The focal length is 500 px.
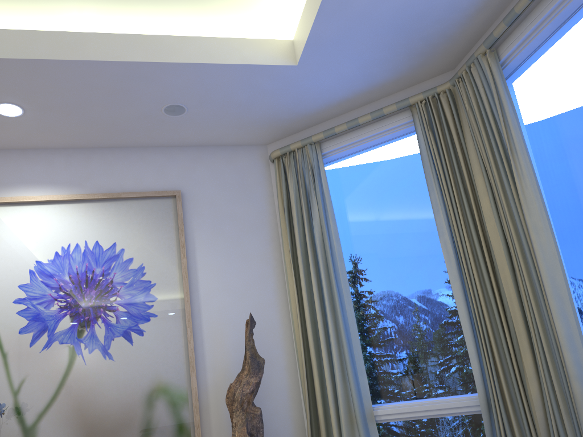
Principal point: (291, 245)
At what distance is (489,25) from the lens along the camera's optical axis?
2408mm

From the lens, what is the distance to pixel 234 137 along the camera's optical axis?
3133 millimetres

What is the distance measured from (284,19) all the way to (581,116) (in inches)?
58.0

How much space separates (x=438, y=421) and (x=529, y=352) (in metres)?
0.58

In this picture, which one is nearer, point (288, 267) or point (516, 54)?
point (516, 54)

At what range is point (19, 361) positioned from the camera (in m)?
2.59

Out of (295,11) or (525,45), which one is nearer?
(525,45)

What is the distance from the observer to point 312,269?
2859mm

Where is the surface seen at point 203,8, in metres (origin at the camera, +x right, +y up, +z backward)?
(-0.43, 1.16, -2.46)

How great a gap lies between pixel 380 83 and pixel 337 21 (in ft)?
2.01

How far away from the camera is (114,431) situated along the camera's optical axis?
8.50 feet

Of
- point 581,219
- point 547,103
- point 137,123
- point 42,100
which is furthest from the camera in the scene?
point 137,123

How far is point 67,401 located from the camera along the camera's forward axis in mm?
2584

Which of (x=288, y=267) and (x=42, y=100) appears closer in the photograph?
(x=42, y=100)

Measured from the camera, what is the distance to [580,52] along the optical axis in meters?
2.02

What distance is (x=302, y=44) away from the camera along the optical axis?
2.40 m

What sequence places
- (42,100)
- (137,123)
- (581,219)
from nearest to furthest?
1. (581,219)
2. (42,100)
3. (137,123)

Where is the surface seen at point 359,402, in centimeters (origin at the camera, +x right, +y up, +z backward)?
(35, -82, -262)

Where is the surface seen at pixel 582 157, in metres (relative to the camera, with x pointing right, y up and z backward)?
(1.18, 0.36, -2.05)

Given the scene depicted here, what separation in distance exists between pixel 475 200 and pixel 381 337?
88 cm

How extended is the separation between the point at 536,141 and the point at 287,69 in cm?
122

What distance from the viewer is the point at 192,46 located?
2.40 metres

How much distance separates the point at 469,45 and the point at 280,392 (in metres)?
2.10
